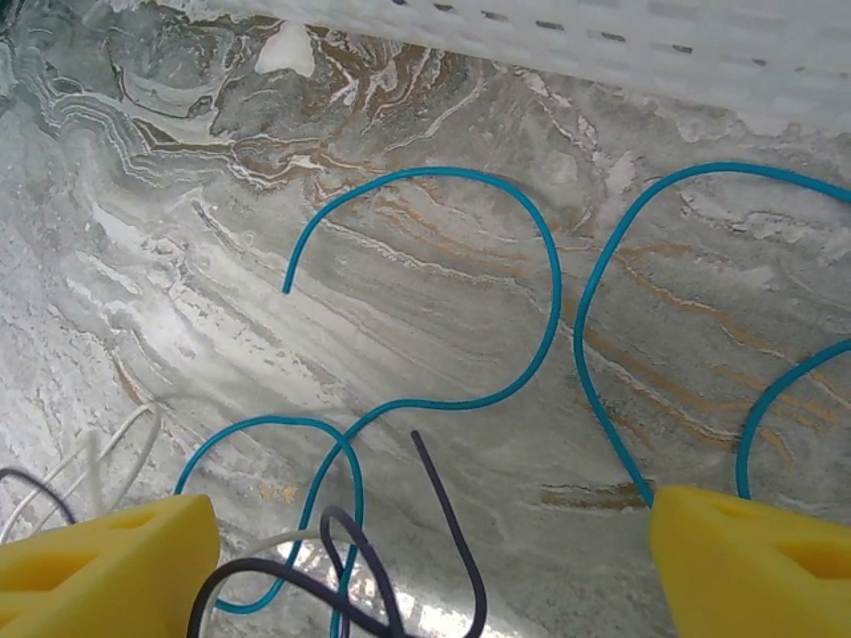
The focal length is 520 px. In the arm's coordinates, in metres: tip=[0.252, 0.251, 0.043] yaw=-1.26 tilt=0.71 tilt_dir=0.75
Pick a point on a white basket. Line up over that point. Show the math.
White basket: at (763, 56)
Where the gripper would land: (474, 494)
Offset right in the image ≈ 0.067 m
Offset up in the image ≈ 0.089 m
Image right, in the arm's axes = (cos(yaw), sin(yaw)) = (cos(-1.26), sin(-1.26)) = (0.306, -0.952)
Image up, in the arm's axes = (-sin(yaw), cos(yaw)) = (0.952, 0.306)
Move = offset right × image right + offset up × image up = 0.067 × (0.306, -0.952) + 0.089 × (0.952, 0.306) = (0.105, -0.037) m
New position = tip + move = (0.252, 0.251) + (0.105, -0.037) = (0.357, 0.214) m
Distance to move = √(0.105² + (-0.037)²) = 0.111 m
Lined up before the move (within 0.02 m)? 0.111 ≥ 0.02, so no
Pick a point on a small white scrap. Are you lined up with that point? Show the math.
Small white scrap: at (287, 49)
Where the gripper would land: (474, 494)
Offset right in the image ≈ -0.050 m
Offset up in the image ≈ 0.126 m
Image right, in the arm's axes = (cos(yaw), sin(yaw)) = (cos(-1.26), sin(-1.26)) = (0.306, -0.952)
Image up, in the arm's axes = (-sin(yaw), cos(yaw)) = (0.952, 0.306)
Move = offset right × image right + offset up × image up = -0.050 × (0.306, -0.952) + 0.126 × (0.952, 0.306) = (0.105, 0.086) m
New position = tip + move = (0.252, 0.251) + (0.105, 0.086) = (0.357, 0.337) m
Distance to move = √(0.105² + 0.086²) = 0.136 m
Lined up (within 0.02 m)? 0.136 ≥ 0.02, so no
